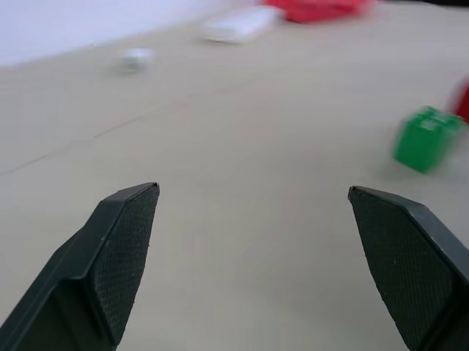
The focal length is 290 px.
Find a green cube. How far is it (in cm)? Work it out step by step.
Position in the image: (426, 139)
Edge pixels: (406, 165), (443, 112)
Size in pixels = sqrt((443 - 406)^2 + (165 - 112)^2) = 65 px
Physical size ≈ 5.0 cm
Depth = focal length * physical size / size in pixels = 290 * 5.0 / 65 = 22.3 cm
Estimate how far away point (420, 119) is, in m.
0.234
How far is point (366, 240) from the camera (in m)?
0.092
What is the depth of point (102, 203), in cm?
7.4
